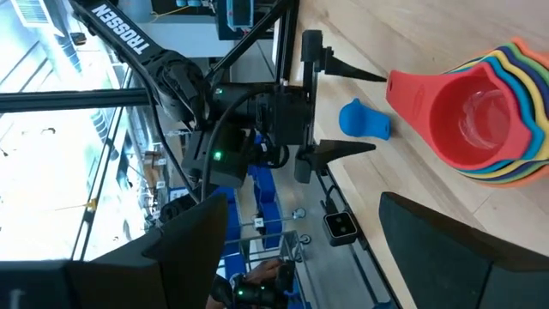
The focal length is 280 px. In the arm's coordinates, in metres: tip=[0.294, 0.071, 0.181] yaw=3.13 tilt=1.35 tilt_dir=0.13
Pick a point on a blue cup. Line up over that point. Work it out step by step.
Blue cup: pixel (364, 123)
Going straight down, the gripper lands: right of the picture
Gap right in the picture ≈ -0.253 m
Gap up in the picture ≈ -0.078 m
Picture right, in the arm's axes = (cos(yaw), sin(yaw)) = (cos(3.13), sin(3.13)) = (-1.000, 0.012)
Picture up, in the arm's axes = (-sin(yaw), cos(yaw)) = (-0.012, -1.000)
Move = gap right × picture right + gap up × picture up = -0.253 × (-1.000, 0.012) + (-0.078) × (-0.012, -1.000) = (0.254, 0.075) m
Goal = tip + move = (0.294, 0.071) + (0.254, 0.075) = (0.548, 0.146) m
Distance to move = √(0.254² + 0.075²) = 0.265 m
Lined up already (within 0.02 m)? 0.265 ≥ 0.02, so no
